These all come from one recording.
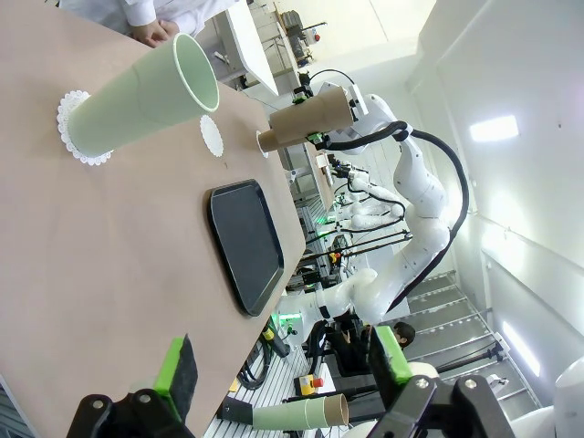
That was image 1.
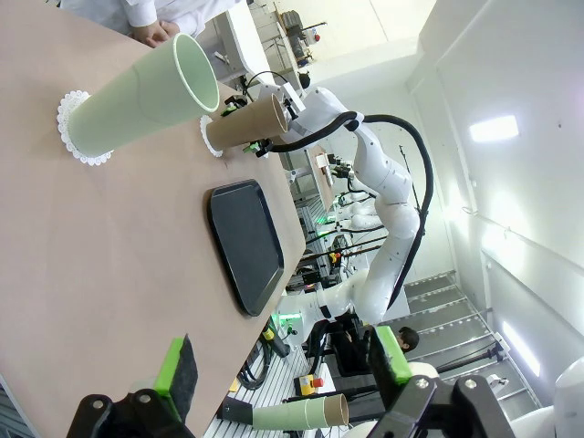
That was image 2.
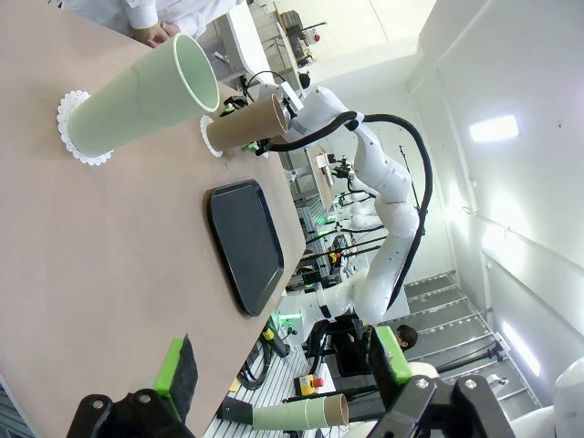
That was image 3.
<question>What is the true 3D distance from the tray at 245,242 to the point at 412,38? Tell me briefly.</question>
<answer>Just about 462.7 cm.</answer>
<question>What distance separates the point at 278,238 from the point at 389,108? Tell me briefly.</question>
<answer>About 458.2 cm.</answer>
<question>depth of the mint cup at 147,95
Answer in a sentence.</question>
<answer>The camera is 26.5 cm from the mint cup at 147,95.</answer>
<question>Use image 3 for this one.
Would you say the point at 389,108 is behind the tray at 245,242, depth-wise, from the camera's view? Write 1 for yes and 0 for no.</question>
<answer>1</answer>
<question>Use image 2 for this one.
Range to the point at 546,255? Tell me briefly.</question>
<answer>239.2 cm.</answer>
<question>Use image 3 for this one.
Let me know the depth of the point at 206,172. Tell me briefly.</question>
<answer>65.0 cm, roughly.</answer>
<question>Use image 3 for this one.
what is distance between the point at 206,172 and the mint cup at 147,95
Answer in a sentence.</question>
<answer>It comes to 38.7 cm.</answer>
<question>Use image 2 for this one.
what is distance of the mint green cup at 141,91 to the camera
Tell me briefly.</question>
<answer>Roughly 26.4 cm.</answer>
